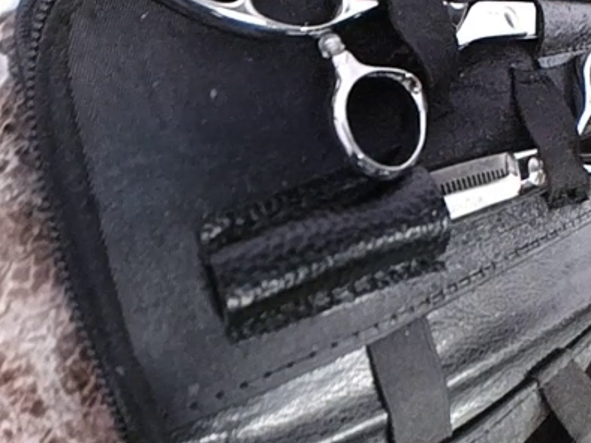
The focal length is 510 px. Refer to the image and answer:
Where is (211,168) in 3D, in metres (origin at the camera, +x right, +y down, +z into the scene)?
(-0.016, -0.010, 0.095)

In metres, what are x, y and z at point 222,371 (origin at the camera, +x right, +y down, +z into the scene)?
(-0.014, 0.028, 0.092)

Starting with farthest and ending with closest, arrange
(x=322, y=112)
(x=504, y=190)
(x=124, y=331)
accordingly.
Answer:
1. (x=504, y=190)
2. (x=322, y=112)
3. (x=124, y=331)

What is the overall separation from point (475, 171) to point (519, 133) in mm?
27

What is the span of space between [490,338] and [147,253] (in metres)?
0.088

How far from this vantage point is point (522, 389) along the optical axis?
0.410ft

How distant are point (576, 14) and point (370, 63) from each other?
9.6cm

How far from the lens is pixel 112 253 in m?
0.085

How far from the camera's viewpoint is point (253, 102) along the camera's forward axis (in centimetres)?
10.0

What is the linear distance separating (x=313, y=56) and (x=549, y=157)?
7.6 cm

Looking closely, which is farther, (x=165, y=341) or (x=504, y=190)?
(x=504, y=190)

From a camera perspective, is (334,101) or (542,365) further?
(542,365)

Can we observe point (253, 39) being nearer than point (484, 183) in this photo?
Yes

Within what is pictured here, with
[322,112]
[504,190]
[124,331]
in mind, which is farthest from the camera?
[504,190]

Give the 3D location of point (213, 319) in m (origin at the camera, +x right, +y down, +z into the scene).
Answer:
(-0.015, 0.018, 0.093)

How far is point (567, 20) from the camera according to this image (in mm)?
147

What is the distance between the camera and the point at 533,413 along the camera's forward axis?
12.4cm

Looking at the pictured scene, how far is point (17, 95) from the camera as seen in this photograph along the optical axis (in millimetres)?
85

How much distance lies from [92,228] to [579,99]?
155mm

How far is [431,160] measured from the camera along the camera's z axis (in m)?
0.120

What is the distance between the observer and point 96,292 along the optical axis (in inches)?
3.06

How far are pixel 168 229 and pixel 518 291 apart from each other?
9.6 cm

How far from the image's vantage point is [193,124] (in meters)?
0.094
